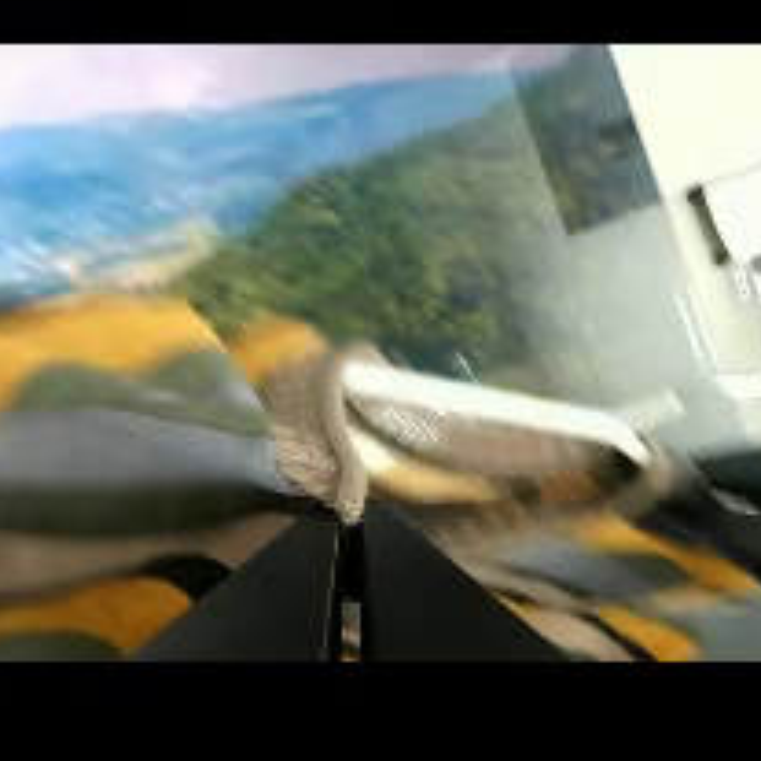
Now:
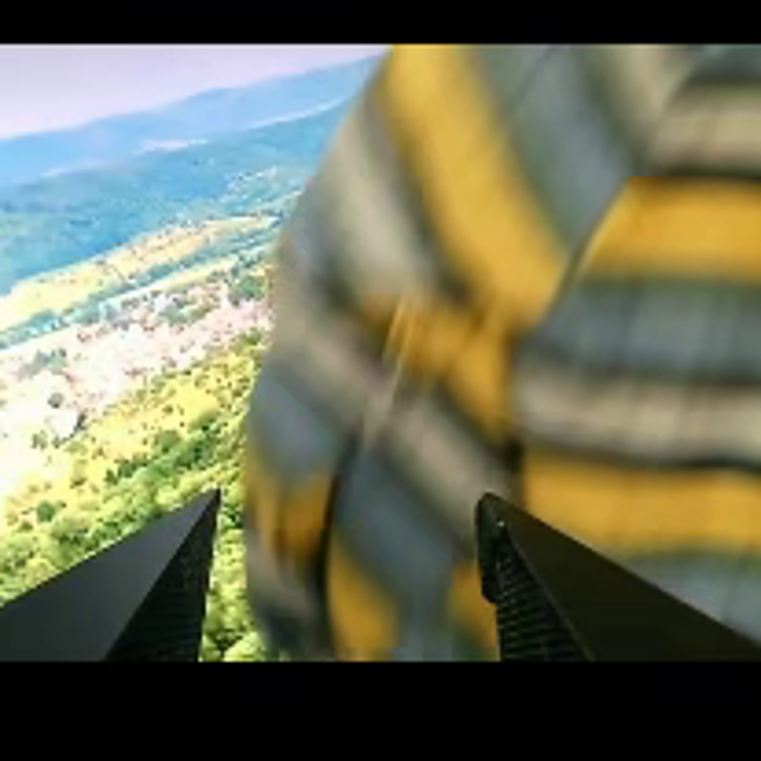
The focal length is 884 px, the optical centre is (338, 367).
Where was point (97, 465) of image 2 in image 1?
out of view
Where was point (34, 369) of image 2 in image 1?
out of view
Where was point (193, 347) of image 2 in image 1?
out of view
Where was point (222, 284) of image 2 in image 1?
out of view
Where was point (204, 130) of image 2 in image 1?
out of view
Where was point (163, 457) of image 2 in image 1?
out of view
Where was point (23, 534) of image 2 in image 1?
out of view
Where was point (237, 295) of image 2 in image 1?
out of view
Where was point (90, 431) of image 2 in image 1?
out of view
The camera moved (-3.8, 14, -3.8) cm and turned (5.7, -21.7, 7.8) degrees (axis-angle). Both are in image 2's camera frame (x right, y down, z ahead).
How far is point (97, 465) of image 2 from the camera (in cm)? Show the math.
Same point in image 1: out of view, so can't triangulate
Depth by eye ≈ 44.6 cm
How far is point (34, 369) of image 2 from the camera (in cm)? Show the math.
Same point in image 1: out of view, so can't triangulate
Depth by eye ≈ 45.4 cm
